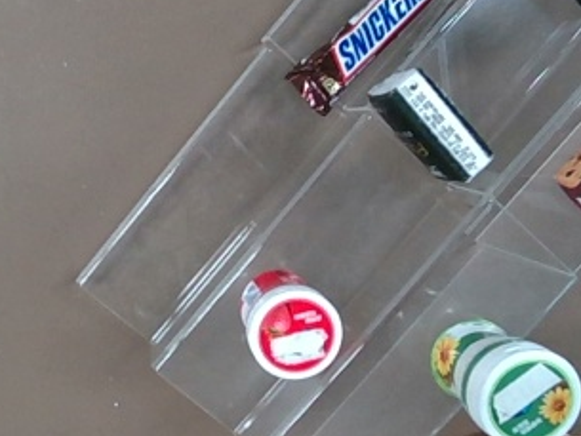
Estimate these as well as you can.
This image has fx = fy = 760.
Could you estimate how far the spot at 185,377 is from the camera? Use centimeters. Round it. 59
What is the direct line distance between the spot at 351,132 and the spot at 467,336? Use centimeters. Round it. 21
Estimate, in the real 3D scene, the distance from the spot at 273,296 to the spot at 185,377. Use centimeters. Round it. 23
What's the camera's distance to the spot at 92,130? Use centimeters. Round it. 58
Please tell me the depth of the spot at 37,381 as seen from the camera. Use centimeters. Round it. 59
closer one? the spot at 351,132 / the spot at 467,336 spot at 467,336
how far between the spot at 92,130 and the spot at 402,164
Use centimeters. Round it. 24
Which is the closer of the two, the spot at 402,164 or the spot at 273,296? spot at 273,296
